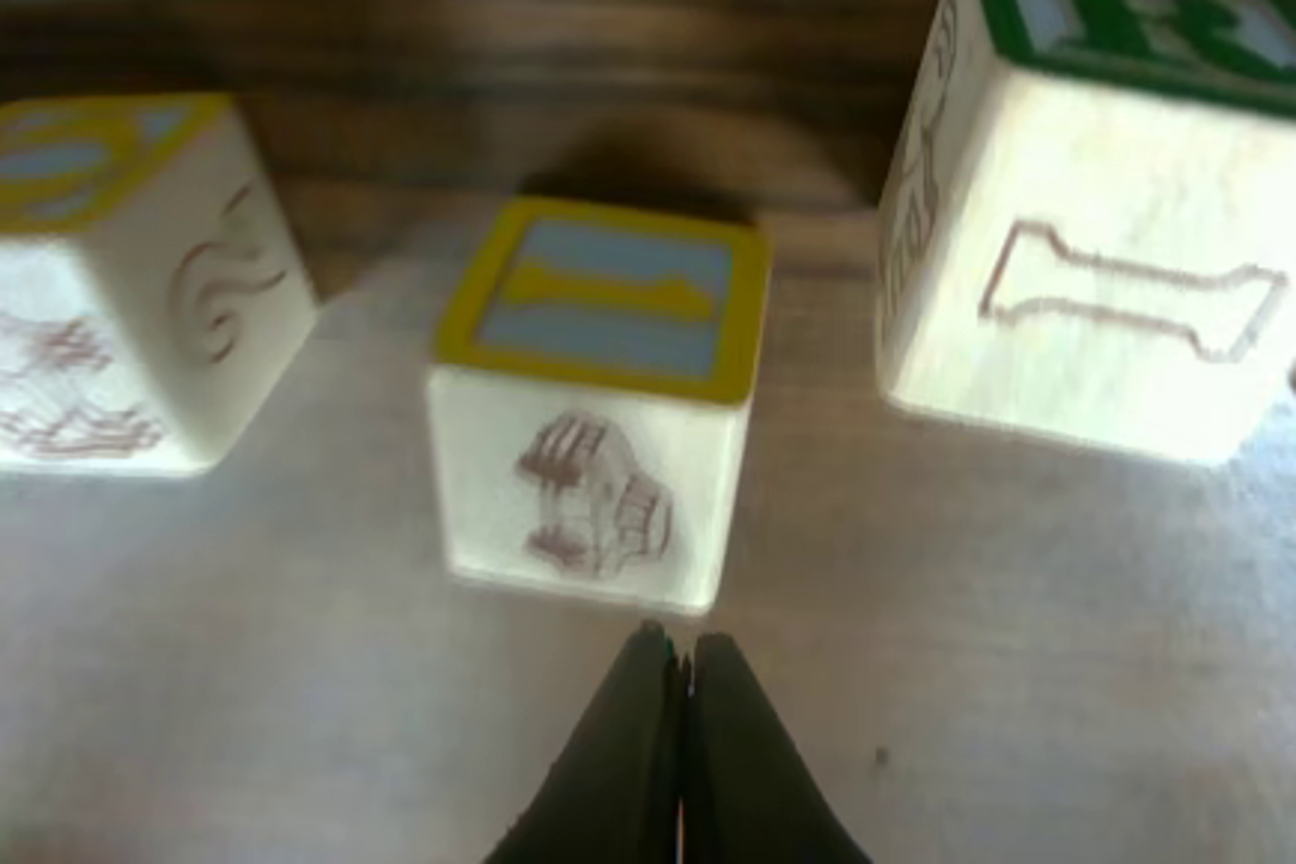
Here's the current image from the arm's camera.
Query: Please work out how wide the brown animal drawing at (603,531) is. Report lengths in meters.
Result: 0.012 m
